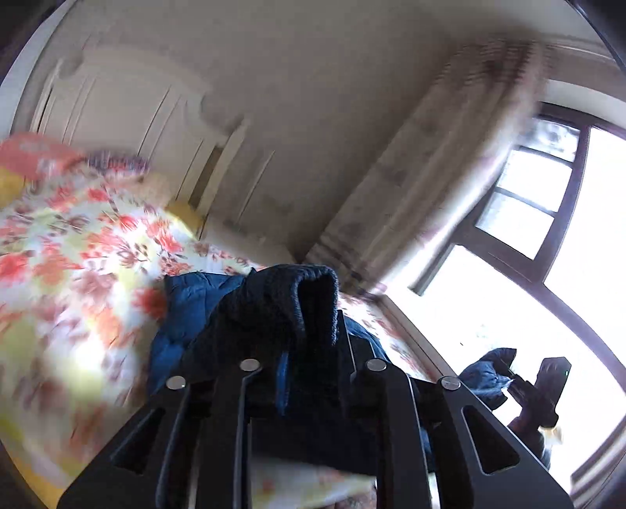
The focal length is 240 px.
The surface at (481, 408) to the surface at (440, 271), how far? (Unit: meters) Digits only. 1.343
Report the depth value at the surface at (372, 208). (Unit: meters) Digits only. 1.182
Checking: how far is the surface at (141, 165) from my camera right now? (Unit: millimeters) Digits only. 804
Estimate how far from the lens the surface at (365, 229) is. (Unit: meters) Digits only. 1.196
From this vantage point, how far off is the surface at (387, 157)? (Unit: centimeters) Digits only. 117.2
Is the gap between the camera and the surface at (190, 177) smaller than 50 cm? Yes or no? no
